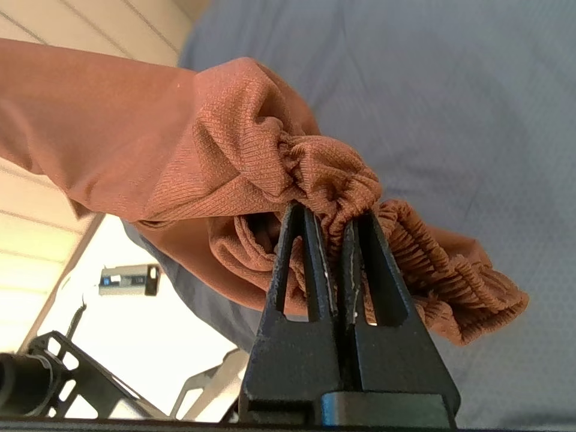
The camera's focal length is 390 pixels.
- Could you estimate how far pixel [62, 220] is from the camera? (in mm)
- 1532 millimeters
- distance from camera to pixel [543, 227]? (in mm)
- 357 millimeters
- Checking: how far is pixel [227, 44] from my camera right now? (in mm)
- 601 millimeters
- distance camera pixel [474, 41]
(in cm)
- 44.4 centimeters
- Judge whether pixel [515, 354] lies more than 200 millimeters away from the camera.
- yes
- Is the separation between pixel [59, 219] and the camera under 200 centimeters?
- yes
